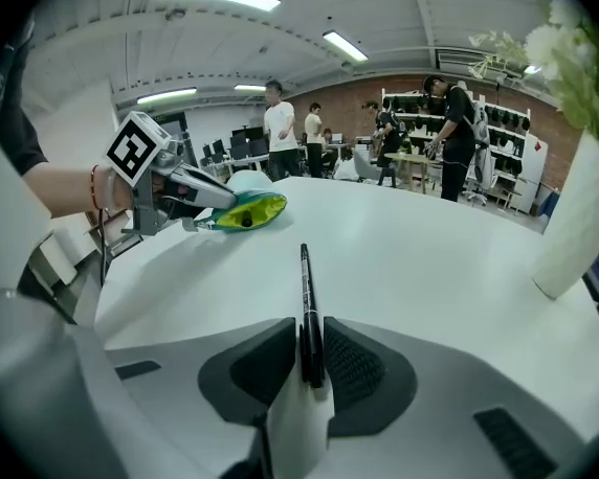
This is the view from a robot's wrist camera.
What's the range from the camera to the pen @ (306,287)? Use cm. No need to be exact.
14 cm, roughly.
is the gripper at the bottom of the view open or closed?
nearly closed, around a pen
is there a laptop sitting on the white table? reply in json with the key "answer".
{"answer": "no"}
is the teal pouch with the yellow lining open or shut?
open
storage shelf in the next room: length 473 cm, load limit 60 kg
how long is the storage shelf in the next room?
the storage shelf in the next room is 473 cm long.
